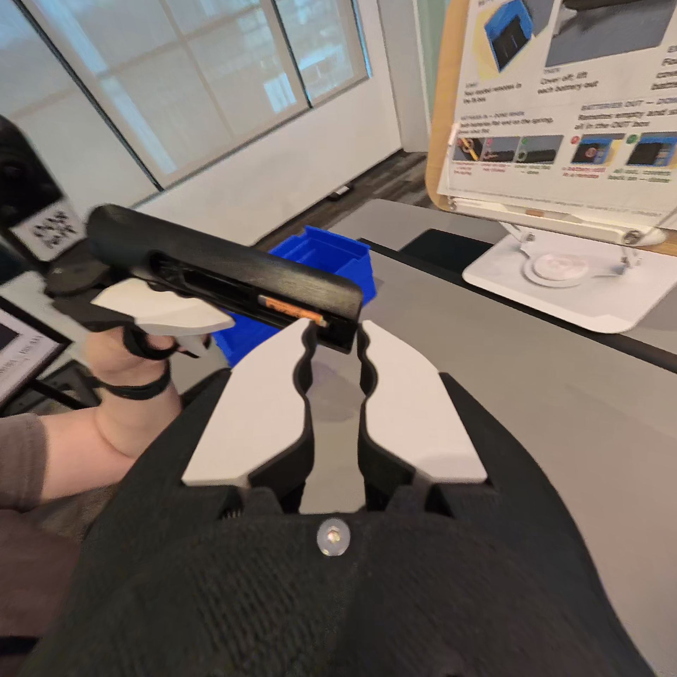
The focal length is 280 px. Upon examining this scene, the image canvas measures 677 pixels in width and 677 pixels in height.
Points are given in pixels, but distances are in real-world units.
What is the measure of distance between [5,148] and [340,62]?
135.95 inches

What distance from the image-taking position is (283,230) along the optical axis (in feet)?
9.508

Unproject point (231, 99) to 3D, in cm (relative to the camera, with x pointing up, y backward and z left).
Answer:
(196.0, -232.7, 88.0)

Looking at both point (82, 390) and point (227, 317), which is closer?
point (227, 317)

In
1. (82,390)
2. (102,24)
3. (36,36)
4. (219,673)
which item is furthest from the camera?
(102,24)

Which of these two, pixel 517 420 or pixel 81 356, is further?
pixel 81 356

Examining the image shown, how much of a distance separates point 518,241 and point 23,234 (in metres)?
0.610

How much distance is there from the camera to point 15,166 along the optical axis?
0.164 m

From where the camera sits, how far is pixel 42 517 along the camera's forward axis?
1.459 m

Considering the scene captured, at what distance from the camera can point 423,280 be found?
20.40 inches

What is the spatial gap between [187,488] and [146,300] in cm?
15.4

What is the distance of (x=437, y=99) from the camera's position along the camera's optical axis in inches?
14.62

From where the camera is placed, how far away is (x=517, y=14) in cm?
27.4

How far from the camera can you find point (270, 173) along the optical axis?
104.19 inches

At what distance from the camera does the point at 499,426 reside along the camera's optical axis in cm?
7.5

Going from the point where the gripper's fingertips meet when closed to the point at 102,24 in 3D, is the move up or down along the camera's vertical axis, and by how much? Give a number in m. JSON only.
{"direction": "up", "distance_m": 2.004}

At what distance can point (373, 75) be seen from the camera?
272.9 cm

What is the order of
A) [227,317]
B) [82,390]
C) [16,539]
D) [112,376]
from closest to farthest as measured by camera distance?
[227,317], [112,376], [16,539], [82,390]

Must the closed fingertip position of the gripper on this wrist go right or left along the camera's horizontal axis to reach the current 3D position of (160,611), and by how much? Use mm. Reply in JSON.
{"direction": "left", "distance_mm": 25}

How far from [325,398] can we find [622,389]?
1.121ft

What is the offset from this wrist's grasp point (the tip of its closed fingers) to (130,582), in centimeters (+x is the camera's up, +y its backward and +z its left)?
(-4.5, 10.0, 3.2)

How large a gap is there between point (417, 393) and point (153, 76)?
3.043 m

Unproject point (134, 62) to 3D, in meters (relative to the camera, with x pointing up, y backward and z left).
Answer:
(1.907, -1.965, 1.409)

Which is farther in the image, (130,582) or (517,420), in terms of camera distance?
(517,420)

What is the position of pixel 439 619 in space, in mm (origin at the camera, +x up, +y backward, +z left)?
(-41, -41, -15)

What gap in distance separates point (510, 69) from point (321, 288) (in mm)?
346

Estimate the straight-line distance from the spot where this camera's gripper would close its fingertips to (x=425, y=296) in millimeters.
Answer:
384
